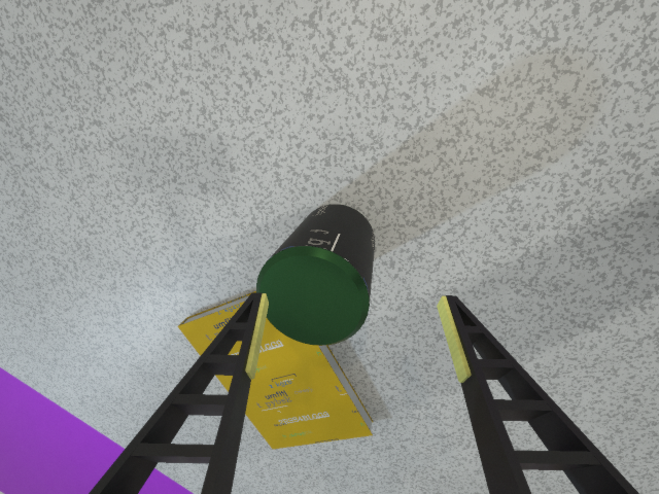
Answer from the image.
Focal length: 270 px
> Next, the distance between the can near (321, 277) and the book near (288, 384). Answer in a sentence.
The distance separating the can near (321, 277) and the book near (288, 384) is roughly 23.6 centimetres.
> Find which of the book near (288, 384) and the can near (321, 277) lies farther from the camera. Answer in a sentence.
Between the book near (288, 384) and the can near (321, 277), the object deeper in the scene is the book.
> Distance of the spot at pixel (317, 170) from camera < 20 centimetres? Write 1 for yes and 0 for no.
0
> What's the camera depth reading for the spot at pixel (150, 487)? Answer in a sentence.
The spot at pixel (150, 487) has a depth from the camera of 200.3 centimetres.
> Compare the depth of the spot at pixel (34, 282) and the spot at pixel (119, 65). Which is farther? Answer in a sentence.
Between the spot at pixel (34, 282) and the spot at pixel (119, 65), the greater distance from the camera belongs to the spot at pixel (34, 282).
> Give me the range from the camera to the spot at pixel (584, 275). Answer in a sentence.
The image puts the spot at pixel (584, 275) at a depth of 24.1 centimetres.
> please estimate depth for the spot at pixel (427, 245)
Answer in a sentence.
Measured from the camera, the spot at pixel (427, 245) is 25.6 centimetres away.
